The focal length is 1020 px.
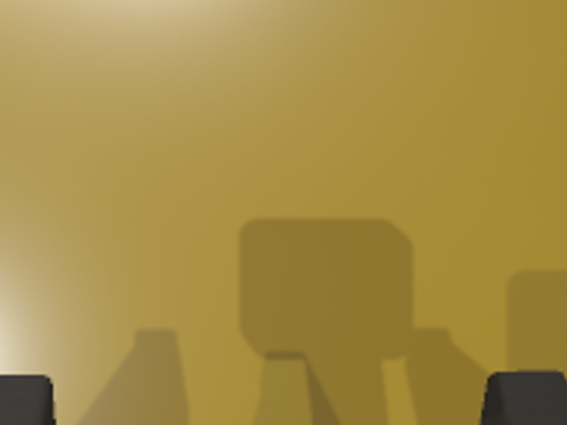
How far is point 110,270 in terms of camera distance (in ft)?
0.783

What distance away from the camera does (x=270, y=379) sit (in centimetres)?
24.6

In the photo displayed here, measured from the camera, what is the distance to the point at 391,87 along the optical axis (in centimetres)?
23.5

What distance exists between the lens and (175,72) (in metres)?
0.231

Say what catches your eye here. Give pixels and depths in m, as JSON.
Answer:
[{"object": "tray", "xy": [296, 87], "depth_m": 0.234}]
